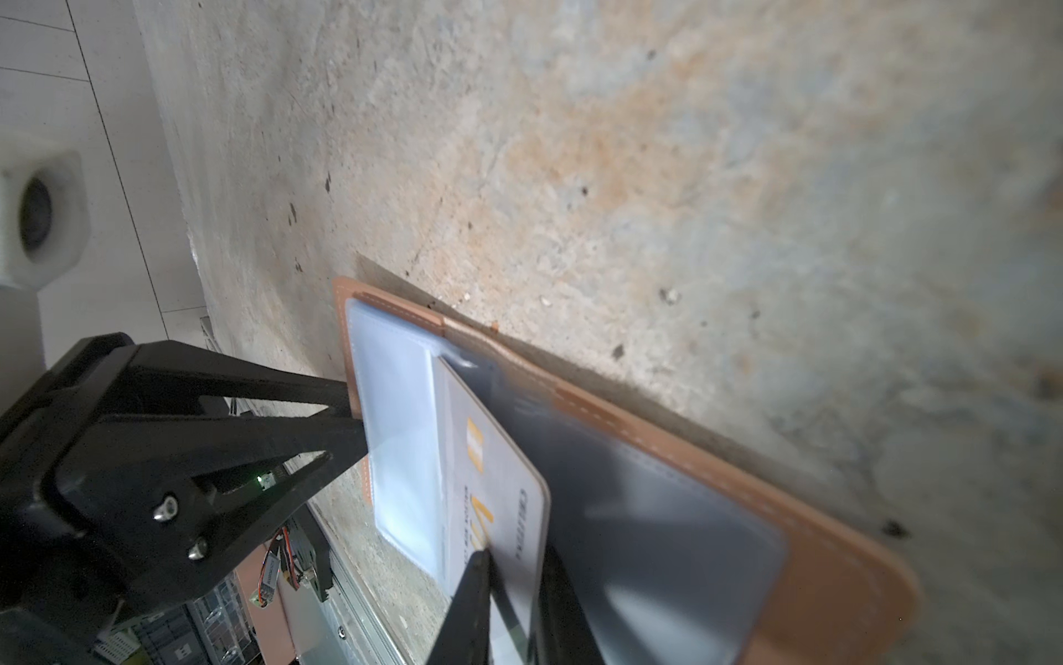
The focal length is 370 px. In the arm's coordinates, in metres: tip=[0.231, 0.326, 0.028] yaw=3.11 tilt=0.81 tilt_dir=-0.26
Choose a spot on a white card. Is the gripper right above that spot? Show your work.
White card: pixel (496, 490)
Where the gripper would land: (508, 573)
Gap right in the image ≈ -0.008 m
Gap up in the image ≈ 0.017 m
Image right, in the arm's axes = (cos(yaw), sin(yaw)) = (cos(3.11), sin(3.11)) = (-1.000, 0.032)
Image up, in the arm's axes = (-sin(yaw), cos(yaw)) = (-0.032, -1.000)
Move = gap right × image right + gap up × image up = -0.008 × (-1.000, 0.032) + 0.017 × (-0.032, -1.000) = (0.007, -0.017) m
Target = tip + move = (0.231, 0.326) + (0.007, -0.017) = (0.238, 0.309) m
Length of the move = √(0.007² + (-0.017)²) = 0.018 m
Lined up (within 0.02 m)? 0.018 < 0.02, so yes
